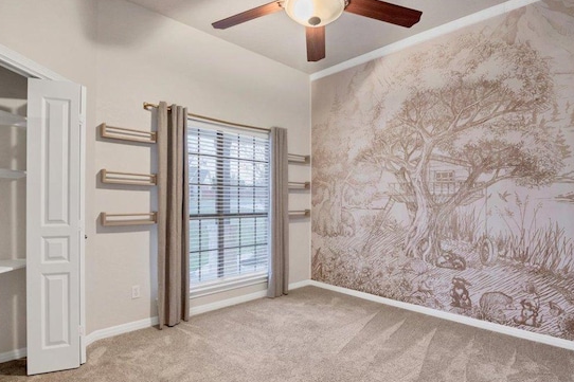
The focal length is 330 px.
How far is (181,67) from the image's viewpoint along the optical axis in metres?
3.47

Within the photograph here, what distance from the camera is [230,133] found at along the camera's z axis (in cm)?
389

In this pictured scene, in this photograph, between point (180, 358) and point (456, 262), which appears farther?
point (456, 262)

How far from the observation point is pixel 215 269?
3752 mm

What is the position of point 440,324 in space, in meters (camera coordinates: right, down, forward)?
(1.49, 1.30, 3.18)

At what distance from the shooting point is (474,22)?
10.5 ft

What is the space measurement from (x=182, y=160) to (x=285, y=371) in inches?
83.4

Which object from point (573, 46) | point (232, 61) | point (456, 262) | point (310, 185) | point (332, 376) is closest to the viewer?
point (332, 376)

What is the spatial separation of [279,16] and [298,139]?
5.39 feet

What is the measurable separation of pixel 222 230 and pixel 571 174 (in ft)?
10.9

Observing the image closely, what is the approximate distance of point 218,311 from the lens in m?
3.57

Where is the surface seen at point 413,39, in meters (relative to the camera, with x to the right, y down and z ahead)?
(1.38, -1.65, 3.66)

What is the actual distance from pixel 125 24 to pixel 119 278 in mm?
2282

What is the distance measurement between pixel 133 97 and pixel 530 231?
3.73m

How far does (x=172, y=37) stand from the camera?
3396 mm

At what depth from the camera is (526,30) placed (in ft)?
9.53

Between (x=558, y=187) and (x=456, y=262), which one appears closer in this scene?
(x=558, y=187)

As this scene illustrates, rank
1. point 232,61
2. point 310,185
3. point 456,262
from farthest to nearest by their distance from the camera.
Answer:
1. point 310,185
2. point 232,61
3. point 456,262

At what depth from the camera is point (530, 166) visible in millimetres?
2847

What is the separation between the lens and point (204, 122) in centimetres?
363

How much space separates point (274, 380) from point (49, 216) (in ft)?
6.28

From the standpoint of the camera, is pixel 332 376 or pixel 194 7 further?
pixel 194 7

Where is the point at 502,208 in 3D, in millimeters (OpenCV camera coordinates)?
(1976, 166, 3007)
